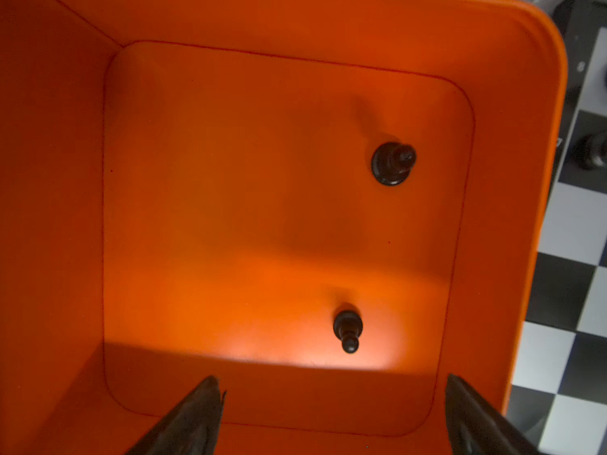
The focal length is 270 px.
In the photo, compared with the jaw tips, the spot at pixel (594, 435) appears lower.
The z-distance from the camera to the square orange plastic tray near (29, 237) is 11 cm.
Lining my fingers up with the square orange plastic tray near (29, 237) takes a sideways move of 12 cm to the left.
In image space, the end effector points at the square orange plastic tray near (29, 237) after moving up.
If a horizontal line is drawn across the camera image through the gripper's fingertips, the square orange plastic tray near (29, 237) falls above it.
